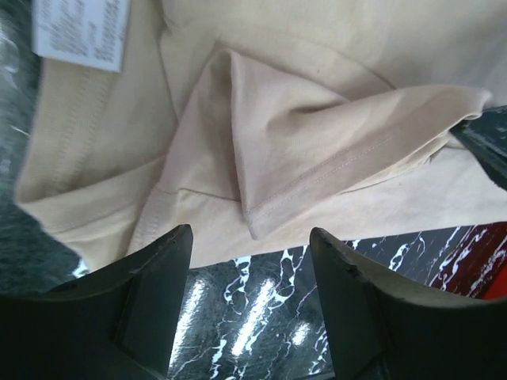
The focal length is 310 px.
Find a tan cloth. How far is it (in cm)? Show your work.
Location: (298, 136)
Opposite edges: (32, 134), (448, 134)
Size in pixels = 448 - 32 = 416 px
Actual size ≈ 22.2 cm
Depth = focal length · actual size / size in pixels = 310 · 22.2 / 416 = 16.5 cm
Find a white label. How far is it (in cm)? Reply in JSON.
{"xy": [81, 32], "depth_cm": 11.8}
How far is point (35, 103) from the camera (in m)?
0.130
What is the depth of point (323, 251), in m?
0.123
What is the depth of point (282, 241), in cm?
22.7
